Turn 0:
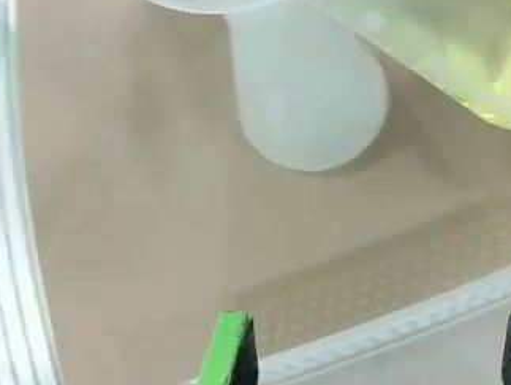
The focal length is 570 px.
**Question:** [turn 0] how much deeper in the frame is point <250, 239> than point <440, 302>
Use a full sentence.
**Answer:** Compared with point <440, 302>, point <250, 239> is farther from the lens by 11.6 centimetres.

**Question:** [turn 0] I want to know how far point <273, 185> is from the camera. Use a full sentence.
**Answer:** The distance between the lens and point <273, 185> is 40.1 centimetres.

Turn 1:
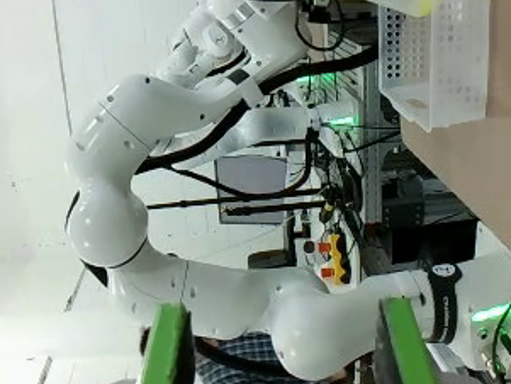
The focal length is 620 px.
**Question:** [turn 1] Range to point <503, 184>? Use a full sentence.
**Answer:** Point <503, 184> sits 65.9 centimetres from the camera.

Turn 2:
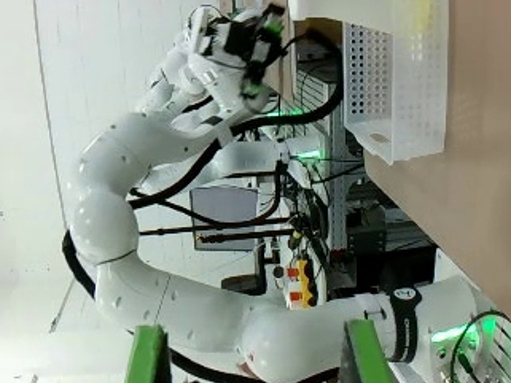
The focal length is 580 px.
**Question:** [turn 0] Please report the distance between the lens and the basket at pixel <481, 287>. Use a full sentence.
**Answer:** The camera is separated from the basket at pixel <481, 287> by 27.5 centimetres.

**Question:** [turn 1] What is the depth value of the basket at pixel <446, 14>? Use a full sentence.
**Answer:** From where the picture was taken, the basket at pixel <446, 14> is about 63.6 centimetres away.

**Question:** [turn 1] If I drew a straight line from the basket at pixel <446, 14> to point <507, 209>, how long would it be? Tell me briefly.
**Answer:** Straight-line distance, the basket at pixel <446, 14> to point <507, 209>: 22.8 centimetres.

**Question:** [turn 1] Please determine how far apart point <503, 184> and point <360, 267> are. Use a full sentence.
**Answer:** Going straight from point <503, 184> to point <360, 267> covers 139.1 centimetres.

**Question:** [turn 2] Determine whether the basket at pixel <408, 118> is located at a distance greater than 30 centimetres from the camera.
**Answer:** yes

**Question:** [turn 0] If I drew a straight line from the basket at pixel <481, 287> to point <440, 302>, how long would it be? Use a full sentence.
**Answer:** Taking depth into account, the basket at pixel <481, 287> and point <440, 302> are 2.3 centimetres apart.

